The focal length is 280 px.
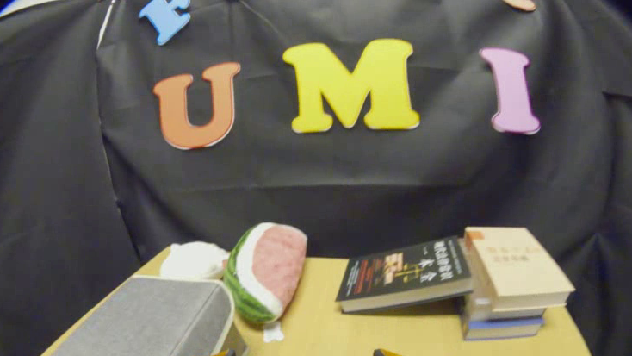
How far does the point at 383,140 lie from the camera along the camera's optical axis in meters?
0.743

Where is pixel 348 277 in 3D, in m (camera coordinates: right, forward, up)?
(0.069, 0.549, -0.237)

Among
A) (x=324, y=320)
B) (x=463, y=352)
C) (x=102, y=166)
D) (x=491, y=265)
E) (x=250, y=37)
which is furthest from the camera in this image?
(x=102, y=166)

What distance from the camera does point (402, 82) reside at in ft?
2.309

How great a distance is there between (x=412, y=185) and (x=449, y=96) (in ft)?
1.043

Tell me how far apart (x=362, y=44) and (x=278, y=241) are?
2.149 ft

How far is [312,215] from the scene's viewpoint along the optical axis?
0.819 metres

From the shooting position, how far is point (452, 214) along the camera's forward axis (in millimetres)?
730

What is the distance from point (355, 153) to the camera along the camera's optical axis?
0.767 meters

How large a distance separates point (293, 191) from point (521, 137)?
2.354ft

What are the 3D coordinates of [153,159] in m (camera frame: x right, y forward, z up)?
(-0.589, 0.897, 0.105)

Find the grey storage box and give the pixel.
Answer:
[146, 329]

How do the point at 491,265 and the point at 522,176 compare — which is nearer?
the point at 491,265

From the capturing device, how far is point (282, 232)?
62.1cm

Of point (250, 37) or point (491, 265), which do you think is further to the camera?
point (250, 37)

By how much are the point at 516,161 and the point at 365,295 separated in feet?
2.043

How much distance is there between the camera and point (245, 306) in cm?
41.0

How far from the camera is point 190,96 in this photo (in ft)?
2.759

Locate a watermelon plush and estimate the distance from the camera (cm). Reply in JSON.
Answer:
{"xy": [265, 271], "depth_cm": 47.9}
